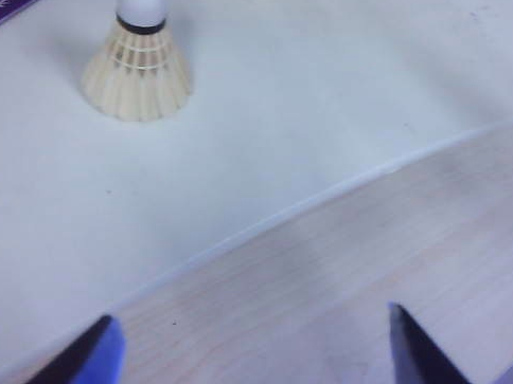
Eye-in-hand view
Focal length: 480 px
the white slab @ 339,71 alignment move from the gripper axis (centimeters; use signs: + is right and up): (3.7, -6.3)
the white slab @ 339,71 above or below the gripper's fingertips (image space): above
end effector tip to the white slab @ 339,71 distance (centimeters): 29.8
